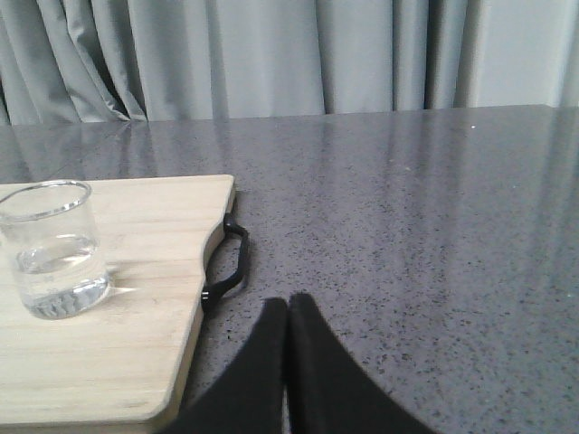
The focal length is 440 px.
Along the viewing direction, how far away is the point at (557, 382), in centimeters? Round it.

21cm

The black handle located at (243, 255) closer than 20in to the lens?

yes

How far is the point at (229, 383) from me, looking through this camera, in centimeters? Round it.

8cm

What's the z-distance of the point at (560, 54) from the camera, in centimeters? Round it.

68cm

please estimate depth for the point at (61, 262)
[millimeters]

228mm

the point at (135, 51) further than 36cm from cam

yes

